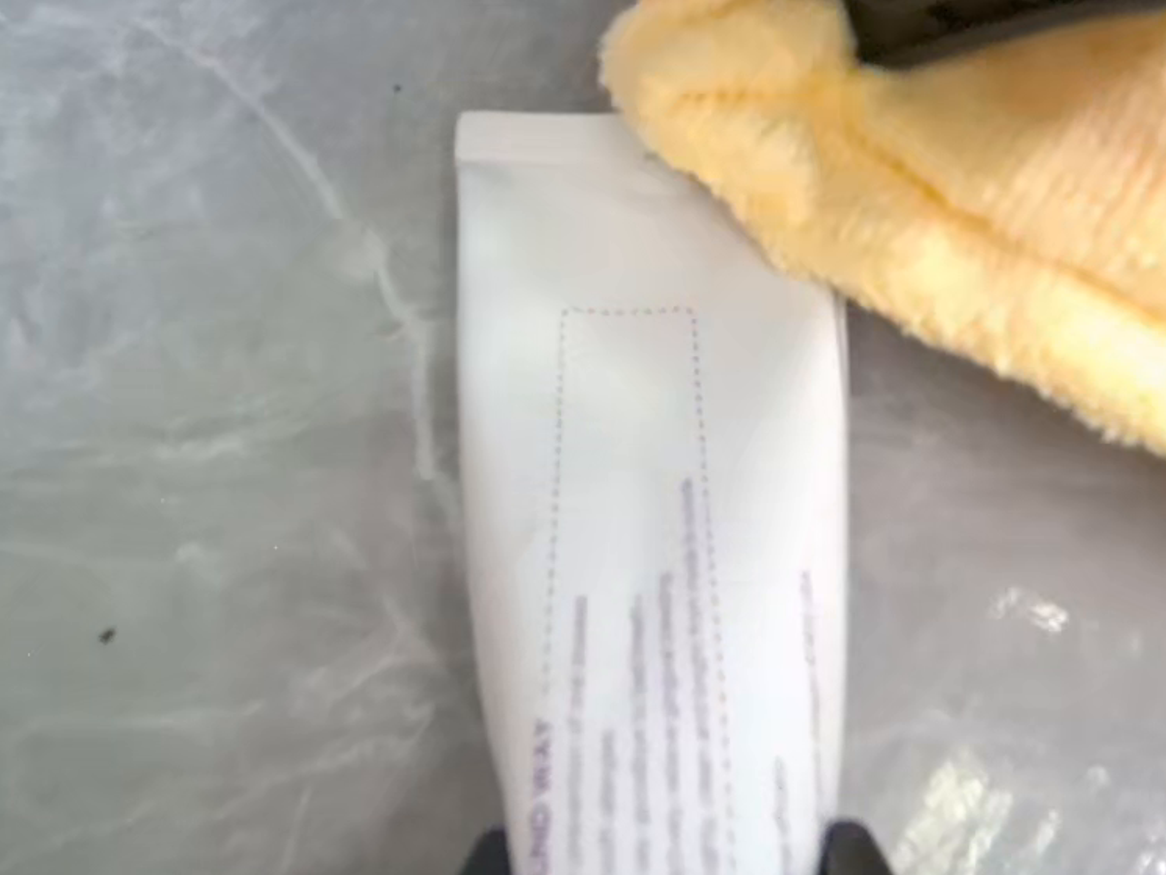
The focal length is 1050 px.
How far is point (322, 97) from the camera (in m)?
0.141
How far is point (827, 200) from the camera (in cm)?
12.1
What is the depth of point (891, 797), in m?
0.109
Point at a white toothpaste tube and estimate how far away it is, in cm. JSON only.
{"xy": [654, 367], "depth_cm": 11.7}
